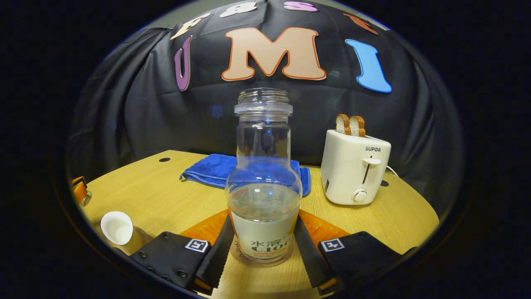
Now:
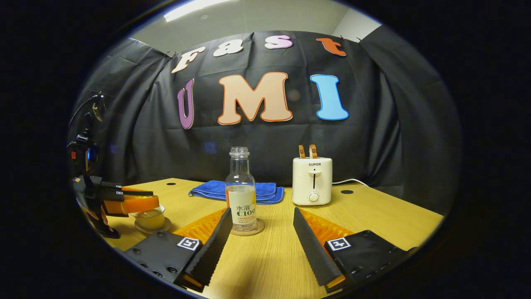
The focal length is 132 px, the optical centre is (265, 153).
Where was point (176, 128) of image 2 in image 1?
[172, 92]
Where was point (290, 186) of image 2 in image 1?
[315, 166]
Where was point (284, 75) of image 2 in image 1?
[313, 32]
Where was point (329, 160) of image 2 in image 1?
[388, 145]
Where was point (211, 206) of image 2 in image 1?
[210, 200]
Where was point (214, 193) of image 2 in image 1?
[213, 178]
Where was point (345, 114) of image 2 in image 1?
[388, 88]
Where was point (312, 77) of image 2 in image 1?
[347, 41]
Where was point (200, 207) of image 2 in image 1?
[196, 203]
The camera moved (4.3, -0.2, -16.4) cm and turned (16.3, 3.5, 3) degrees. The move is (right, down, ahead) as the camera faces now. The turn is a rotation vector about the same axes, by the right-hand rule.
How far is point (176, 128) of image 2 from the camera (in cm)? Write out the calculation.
Same point in image 1: (172, 92)
Lens distortion: too large to triangulate
Depth ≈ 69.0 cm
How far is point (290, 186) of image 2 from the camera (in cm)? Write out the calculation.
Same point in image 1: (315, 166)
Lens distortion: too large to triangulate
Depth ≈ 61.2 cm
